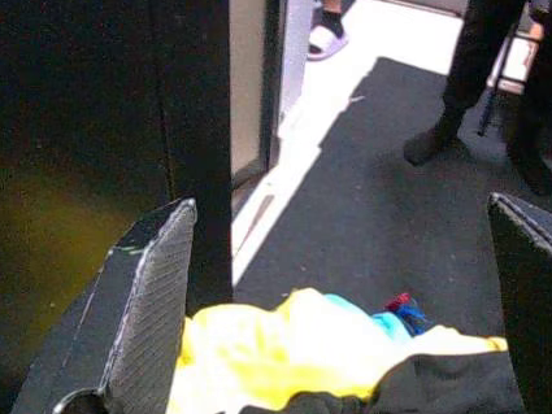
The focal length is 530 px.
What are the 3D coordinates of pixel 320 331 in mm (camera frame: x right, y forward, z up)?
(30, 360, -84)

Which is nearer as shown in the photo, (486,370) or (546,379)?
(546,379)

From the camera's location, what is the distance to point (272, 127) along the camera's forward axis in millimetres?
1193

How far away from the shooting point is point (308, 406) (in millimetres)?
306

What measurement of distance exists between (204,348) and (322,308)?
0.088 m

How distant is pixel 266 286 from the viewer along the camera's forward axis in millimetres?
1047

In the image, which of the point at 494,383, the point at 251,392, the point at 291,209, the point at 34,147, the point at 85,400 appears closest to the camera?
the point at 85,400

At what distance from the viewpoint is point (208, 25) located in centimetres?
35.0

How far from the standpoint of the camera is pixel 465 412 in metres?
0.281

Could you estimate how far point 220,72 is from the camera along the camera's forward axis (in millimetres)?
388

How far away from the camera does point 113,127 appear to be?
29.4 centimetres

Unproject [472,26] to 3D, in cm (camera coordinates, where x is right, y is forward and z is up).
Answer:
(43.9, 118.3, 40.4)

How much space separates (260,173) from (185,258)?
1161 millimetres

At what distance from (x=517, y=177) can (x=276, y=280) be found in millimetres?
705

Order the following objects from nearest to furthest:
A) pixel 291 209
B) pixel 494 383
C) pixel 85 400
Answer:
1. pixel 85 400
2. pixel 494 383
3. pixel 291 209

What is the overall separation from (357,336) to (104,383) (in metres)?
0.304

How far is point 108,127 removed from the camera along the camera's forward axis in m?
0.289

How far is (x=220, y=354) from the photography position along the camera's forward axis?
36.9cm

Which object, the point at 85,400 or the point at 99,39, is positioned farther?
the point at 99,39

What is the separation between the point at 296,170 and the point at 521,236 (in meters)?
1.192

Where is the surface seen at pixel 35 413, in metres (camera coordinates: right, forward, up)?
(-0.029, 0.065, -0.025)

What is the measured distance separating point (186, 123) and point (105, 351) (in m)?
0.311

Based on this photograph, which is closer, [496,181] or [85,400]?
[85,400]
